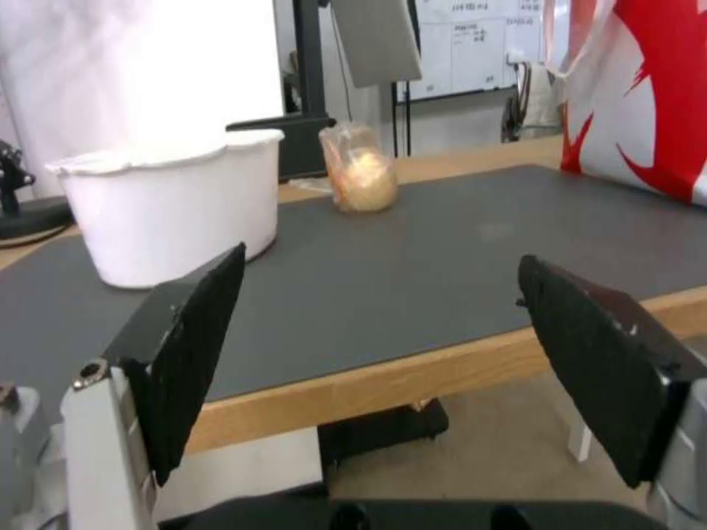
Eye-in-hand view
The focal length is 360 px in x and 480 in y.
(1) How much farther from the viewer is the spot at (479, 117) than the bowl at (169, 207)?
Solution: 295.1 centimetres
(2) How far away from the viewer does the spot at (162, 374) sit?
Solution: 8.0 centimetres
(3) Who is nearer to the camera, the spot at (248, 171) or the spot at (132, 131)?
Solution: The spot at (248, 171)
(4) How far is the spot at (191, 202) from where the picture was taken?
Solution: 32.3 centimetres
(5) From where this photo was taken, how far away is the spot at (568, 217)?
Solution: 41.0 centimetres
